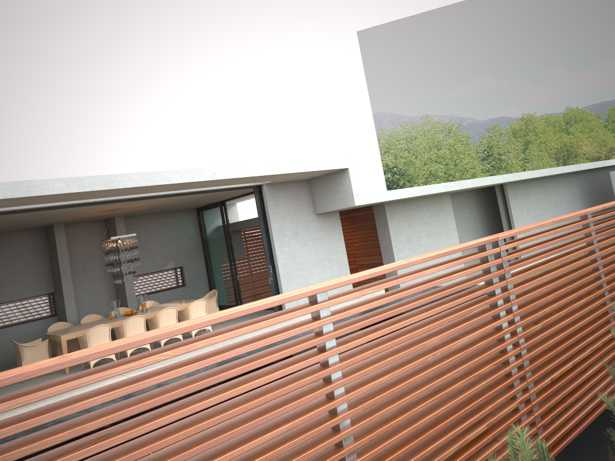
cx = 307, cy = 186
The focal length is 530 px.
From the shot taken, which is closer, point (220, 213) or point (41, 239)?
point (41, 239)

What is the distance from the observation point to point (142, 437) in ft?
7.49

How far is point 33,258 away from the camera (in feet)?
44.9

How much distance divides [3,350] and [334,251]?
8479 mm

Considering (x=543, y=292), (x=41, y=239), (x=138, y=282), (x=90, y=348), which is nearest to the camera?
(x=90, y=348)

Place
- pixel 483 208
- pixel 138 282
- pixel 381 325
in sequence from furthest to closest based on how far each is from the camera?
pixel 483 208 > pixel 138 282 > pixel 381 325

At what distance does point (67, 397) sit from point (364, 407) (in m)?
7.61

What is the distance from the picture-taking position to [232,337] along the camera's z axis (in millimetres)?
2488

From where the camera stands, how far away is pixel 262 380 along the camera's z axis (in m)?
2.55

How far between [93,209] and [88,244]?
350 cm

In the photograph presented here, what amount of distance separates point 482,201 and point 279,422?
20.2 meters

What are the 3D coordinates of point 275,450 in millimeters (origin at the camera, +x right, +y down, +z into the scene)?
(-153, 1262, 2531)

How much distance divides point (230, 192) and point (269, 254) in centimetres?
193

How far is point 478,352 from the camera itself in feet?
12.5

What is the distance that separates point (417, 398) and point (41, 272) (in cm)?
1291

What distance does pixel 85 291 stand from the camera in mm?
14363

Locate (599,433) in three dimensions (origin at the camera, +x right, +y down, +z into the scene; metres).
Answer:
(3.73, 3.16, 6.79)

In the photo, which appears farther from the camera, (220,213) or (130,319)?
(220,213)

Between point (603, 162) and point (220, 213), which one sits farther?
point (603, 162)

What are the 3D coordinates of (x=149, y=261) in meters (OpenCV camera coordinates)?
(-4.65, 2.23, 15.66)

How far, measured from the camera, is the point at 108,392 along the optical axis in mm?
2099

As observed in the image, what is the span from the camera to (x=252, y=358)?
2.63 meters

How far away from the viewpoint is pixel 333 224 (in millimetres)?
14041
